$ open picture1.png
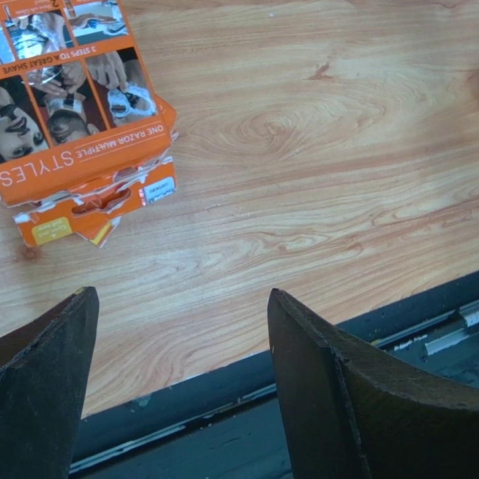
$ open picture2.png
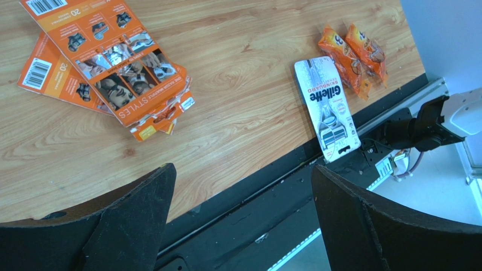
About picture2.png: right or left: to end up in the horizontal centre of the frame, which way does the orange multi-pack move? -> right
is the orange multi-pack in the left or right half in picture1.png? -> left
